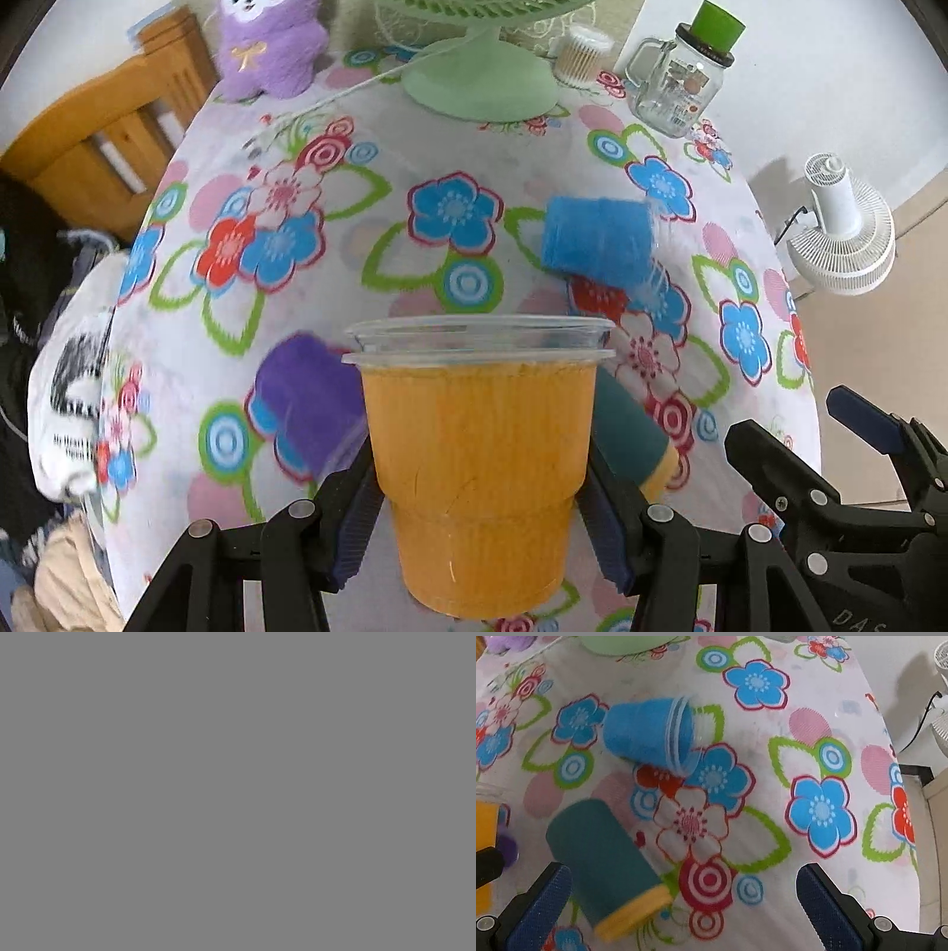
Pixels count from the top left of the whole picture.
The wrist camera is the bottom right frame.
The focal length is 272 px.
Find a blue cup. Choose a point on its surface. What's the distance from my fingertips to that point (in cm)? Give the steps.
Where the fingertips would meet: pixel (685, 862), depth ≈ 12.9 cm
Blue cup: pixel (648, 738), depth ≈ 22.3 cm
Forward = object depth - fingertip depth = 22.3 - 12.9 = 9.4 cm
Right of the fingertips ≈ -3.0 cm
Down from the fingertips ≈ -7.8 cm
Total distance = sqrt(forward^2 + right^2 + down^2) = sqrt(9.4^2 + (-3.0)^2 + (-7.8)^2) = 12.6 cm
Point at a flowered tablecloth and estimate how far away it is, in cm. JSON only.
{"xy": [818, 760], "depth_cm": 26.5}
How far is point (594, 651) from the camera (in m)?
0.36
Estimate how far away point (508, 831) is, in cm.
25.5
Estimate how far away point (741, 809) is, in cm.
25.0
